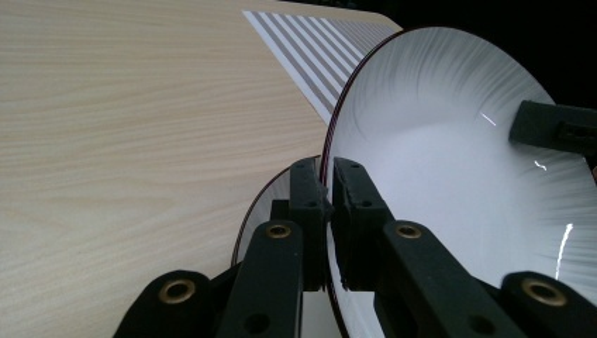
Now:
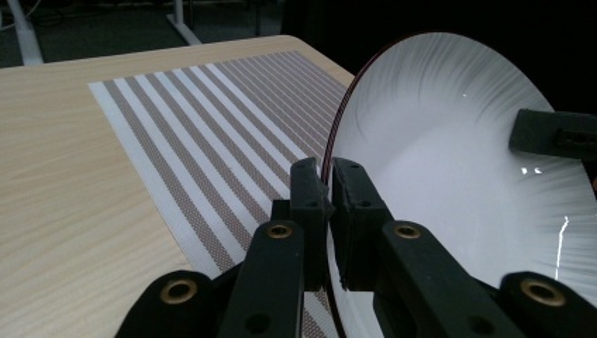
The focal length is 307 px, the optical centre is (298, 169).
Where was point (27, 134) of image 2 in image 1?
[211, 29]
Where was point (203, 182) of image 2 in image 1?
[327, 84]
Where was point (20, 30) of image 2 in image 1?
out of view
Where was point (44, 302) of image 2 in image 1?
[241, 114]
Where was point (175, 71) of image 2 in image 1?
[298, 16]
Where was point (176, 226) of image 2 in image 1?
[313, 102]
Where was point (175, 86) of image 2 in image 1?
[300, 26]
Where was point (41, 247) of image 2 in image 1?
[233, 89]
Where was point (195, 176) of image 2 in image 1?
[321, 80]
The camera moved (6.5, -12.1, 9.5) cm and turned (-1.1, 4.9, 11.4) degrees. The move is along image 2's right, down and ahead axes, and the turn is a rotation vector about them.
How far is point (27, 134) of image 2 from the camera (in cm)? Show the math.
In image 1: (211, 29)
Lens distortion: small
Corrected for the turn = (211, 29) rotated by (1.1, -4.9, -11.4) degrees = (153, 41)
Shift in x = 153 - 27 = 126 px
Pixels from centre = 153 - 298 = -145 px
Depth = (focal length * move right - pixels from centre * move ahead) / shift = (307 * 6.5 - (-145) * 9.5) / 126 = (1995.5 - (-1377.5)) / 126 = 3373 / 126 = 26.8 cm
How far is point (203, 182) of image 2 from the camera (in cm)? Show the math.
In image 1: (327, 84)
Lens distortion: small
Corrected for the turn = (327, 84) rotated by (1.1, -4.9, -11.4) degrees = (283, 76)
Shift in y = 76 - 182 = -106 px
Pixels from centre = 76 - 169 = -93 px
Depth = (focal length * move down - pixels from centre * move ahead) / shift = (307 * (-12.1) - (-93) * 9.5) / (-106) = (-3714.7 - (-883.5)) / (-106) = -2831.2 / (-106) = 26.7 cm
